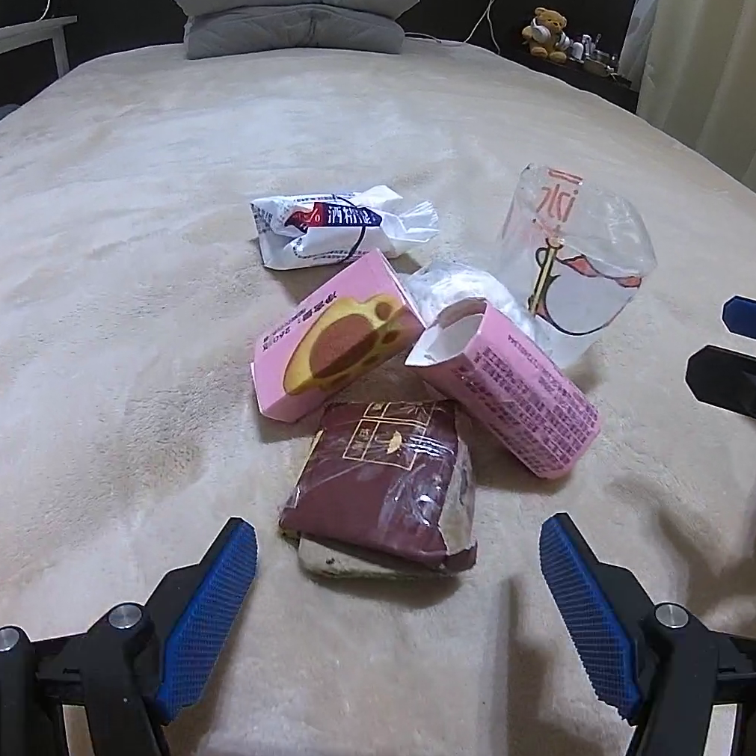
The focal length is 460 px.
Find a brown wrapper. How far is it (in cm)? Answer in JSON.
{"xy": [380, 496], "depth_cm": 12.6}
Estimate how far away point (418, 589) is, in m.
0.13
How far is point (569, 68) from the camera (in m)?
1.44
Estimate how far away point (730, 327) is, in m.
0.18
